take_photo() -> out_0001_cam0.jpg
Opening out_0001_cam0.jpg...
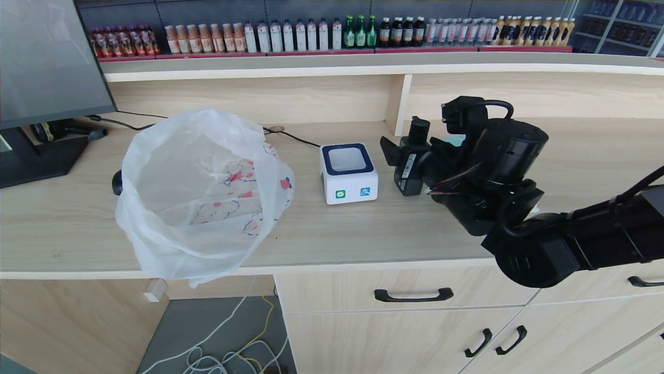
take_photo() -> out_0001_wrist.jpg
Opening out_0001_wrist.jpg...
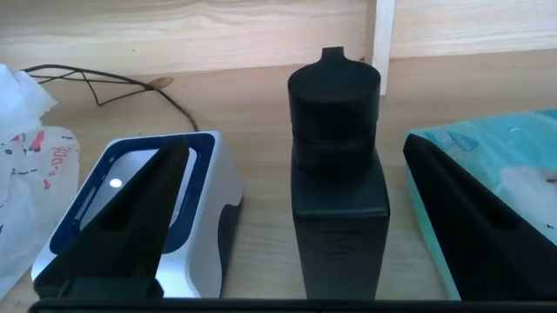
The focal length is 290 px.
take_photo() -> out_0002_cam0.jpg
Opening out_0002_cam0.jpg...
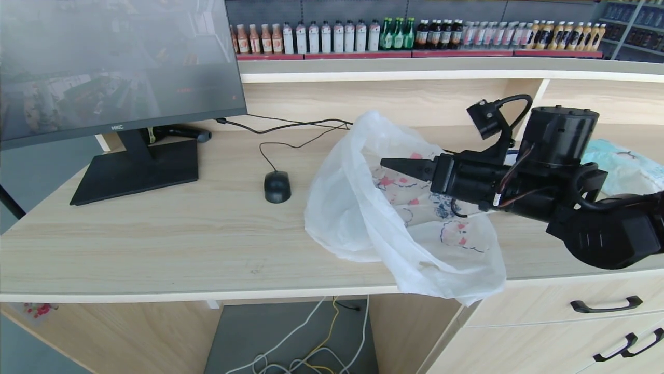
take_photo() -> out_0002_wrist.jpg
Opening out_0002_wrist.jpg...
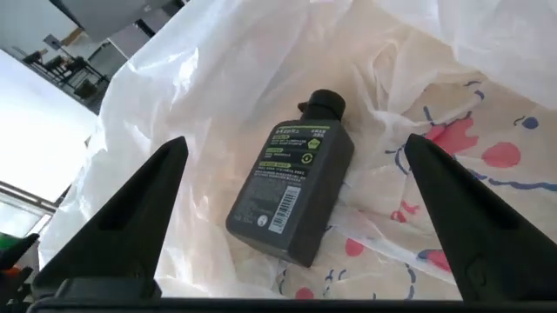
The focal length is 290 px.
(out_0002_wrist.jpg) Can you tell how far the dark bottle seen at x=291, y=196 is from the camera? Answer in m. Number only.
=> 0.219
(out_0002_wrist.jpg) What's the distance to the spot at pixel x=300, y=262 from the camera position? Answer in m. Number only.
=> 0.216
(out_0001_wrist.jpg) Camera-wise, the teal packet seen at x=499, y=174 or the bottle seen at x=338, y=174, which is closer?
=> bottle
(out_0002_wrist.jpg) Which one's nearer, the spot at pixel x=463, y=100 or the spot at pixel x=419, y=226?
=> spot at pixel x=419, y=226
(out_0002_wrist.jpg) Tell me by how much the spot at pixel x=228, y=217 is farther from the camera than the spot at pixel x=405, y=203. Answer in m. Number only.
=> 0.037
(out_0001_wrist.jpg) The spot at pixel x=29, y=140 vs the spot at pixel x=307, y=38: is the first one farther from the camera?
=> No.
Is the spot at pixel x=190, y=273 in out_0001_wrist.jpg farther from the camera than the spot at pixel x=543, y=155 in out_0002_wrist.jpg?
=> No.
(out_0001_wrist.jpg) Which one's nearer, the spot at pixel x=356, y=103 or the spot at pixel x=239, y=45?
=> spot at pixel x=356, y=103
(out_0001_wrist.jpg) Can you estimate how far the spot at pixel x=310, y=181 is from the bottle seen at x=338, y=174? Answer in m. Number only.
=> 0.011
